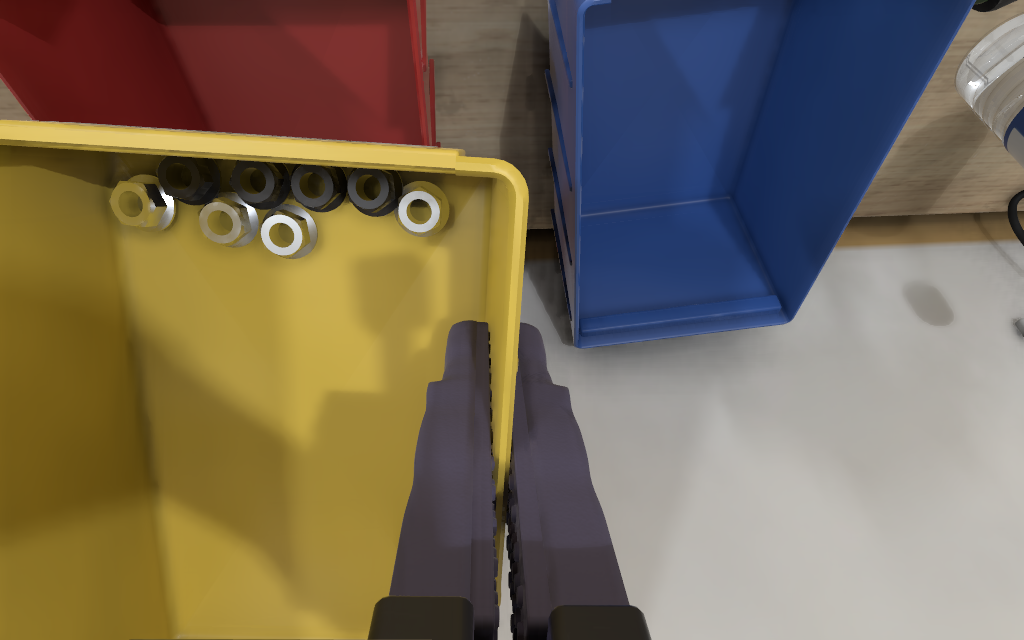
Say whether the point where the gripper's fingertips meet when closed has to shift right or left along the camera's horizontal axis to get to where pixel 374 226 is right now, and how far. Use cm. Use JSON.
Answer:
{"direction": "left", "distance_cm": 4.6}

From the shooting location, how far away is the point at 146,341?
0.728ft

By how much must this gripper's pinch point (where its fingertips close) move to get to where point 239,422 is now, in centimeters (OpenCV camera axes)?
(-10.7, 3.4, 6.5)

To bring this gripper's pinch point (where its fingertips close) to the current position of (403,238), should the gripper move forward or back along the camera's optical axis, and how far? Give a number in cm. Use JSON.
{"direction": "forward", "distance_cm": 4.5}

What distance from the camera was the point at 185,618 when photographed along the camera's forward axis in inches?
10.33

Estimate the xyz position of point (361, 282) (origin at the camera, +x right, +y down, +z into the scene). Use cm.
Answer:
(-5.8, -1.4, 21.7)

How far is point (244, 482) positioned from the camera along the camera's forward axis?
0.242 meters

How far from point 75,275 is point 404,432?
0.421 feet

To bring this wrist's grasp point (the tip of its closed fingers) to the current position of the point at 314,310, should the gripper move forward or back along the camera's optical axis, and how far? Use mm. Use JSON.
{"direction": "forward", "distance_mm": 52}

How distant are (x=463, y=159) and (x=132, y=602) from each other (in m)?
0.250

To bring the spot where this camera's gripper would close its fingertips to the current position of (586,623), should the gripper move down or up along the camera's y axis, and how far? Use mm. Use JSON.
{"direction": "down", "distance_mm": 30}

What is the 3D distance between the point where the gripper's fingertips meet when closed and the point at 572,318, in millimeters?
211

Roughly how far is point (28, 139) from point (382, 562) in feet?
0.667

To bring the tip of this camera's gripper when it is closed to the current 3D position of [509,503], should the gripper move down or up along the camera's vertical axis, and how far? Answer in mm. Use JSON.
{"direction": "down", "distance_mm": 25}

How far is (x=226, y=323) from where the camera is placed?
0.221 m

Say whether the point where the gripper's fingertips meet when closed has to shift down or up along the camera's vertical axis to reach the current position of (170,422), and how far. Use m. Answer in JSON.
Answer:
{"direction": "down", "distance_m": 0.034}

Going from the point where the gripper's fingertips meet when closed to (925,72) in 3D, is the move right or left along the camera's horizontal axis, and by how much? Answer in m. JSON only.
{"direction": "right", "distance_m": 0.178}

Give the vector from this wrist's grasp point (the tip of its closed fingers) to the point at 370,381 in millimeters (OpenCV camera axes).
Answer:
(-52, 17, 62)

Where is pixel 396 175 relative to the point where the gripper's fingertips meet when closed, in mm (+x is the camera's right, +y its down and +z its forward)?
(-36, -60, 35)

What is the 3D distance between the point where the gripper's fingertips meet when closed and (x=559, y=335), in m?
0.260
